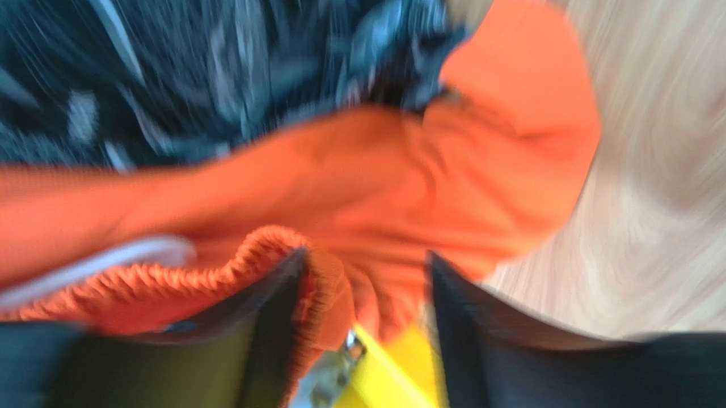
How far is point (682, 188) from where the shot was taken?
19.0cm

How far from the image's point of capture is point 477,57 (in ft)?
0.794

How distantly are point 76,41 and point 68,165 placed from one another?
6.1 centimetres

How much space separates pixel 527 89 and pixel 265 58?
0.165 meters

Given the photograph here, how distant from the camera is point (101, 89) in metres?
0.178

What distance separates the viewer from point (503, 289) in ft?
0.998

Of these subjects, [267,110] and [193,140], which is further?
[267,110]

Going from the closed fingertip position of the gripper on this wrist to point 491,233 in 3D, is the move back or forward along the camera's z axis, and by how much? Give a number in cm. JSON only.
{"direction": "forward", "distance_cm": 9.4}

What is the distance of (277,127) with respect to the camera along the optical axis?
0.254 m

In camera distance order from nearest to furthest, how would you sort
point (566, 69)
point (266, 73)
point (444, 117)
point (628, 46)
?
point (628, 46) < point (566, 69) < point (266, 73) < point (444, 117)

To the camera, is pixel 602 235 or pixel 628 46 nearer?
pixel 628 46

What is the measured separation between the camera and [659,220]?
0.202 m

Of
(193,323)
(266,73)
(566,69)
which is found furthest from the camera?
(266,73)

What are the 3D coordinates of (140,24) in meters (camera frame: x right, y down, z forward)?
(-0.114, -0.091, 0.182)

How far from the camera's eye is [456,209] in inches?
9.72

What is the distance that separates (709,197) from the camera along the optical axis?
0.598 feet

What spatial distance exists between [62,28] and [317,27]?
144 millimetres

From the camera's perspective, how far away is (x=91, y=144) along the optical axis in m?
0.185

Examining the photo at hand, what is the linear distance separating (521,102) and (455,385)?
189mm

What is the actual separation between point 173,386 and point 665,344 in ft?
0.184

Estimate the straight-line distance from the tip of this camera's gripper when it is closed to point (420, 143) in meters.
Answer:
0.130

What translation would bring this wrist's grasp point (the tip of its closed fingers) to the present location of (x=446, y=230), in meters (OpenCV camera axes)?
(0.053, -0.004, 0.098)

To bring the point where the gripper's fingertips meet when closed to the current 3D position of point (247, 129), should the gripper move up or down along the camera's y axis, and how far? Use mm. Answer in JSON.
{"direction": "up", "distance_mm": 71}

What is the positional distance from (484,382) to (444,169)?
196 millimetres

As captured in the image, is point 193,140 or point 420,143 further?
point 420,143

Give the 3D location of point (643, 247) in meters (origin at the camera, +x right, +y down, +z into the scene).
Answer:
(0.161, 0.023, 0.212)

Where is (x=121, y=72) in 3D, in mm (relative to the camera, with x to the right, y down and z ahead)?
(-123, -68, 181)
